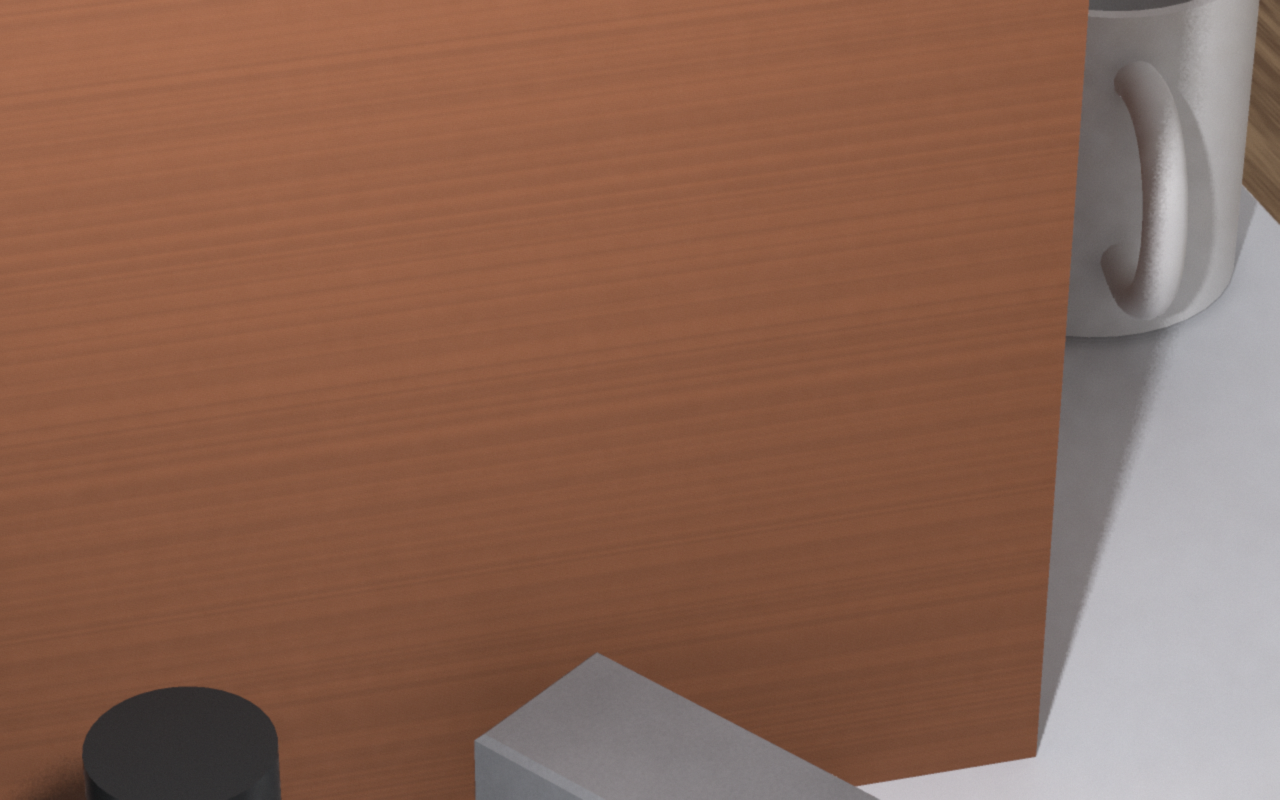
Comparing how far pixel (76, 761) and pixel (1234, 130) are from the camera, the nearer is pixel (76, 761).
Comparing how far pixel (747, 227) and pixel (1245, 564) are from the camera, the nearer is pixel (747, 227).
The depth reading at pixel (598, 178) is 77.3 cm.
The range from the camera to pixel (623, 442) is 80.7 cm.
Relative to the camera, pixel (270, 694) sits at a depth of 81.9 cm.
